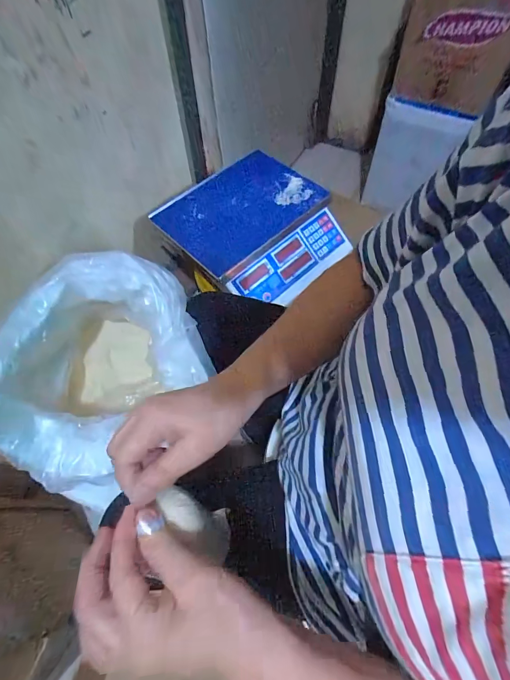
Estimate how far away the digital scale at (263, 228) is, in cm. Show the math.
Endpoints: (207, 178), (303, 290)
Actual size ≈ 30.0 cm
Size in the image = √((303 − 207)² + (290 − 178)²) = 148 px
Focal length ≈ 330 px
Distance from the camera = focal length × actual size / size in the image = 330 × 30.0 / 148 = 66.9 cm
